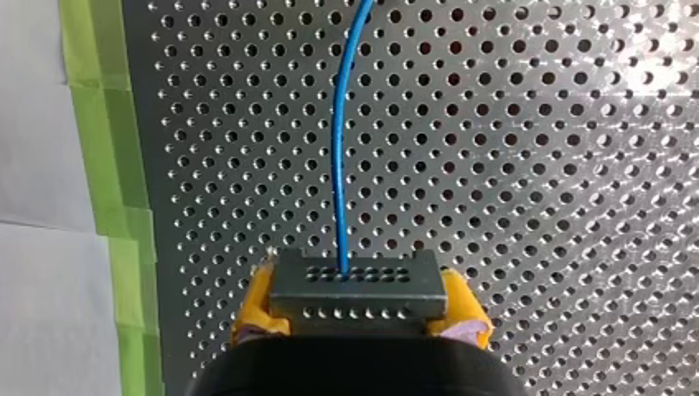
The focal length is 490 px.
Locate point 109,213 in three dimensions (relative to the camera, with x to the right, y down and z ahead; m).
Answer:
(-0.196, 0.001, 0.404)

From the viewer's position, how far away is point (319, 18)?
1.101 feet

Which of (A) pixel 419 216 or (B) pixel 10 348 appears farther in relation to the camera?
(B) pixel 10 348

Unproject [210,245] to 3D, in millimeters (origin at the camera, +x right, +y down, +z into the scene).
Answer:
(-113, 27, 399)

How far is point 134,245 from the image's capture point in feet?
1.344

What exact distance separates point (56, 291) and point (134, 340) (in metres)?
0.081

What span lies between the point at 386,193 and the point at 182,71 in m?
0.173

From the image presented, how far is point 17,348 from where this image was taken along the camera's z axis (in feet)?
1.559

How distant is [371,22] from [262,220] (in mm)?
165

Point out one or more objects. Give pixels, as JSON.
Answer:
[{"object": "connector", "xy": [355, 279]}]

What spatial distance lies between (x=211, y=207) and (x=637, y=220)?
1.016 feet

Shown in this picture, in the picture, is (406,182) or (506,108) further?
(406,182)

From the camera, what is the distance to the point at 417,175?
35.7 centimetres

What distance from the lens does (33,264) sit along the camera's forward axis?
1.426 feet

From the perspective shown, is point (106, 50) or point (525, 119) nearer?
point (525, 119)

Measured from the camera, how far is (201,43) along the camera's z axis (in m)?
0.352

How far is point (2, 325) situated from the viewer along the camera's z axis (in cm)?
46.9

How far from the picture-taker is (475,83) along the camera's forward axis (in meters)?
0.333
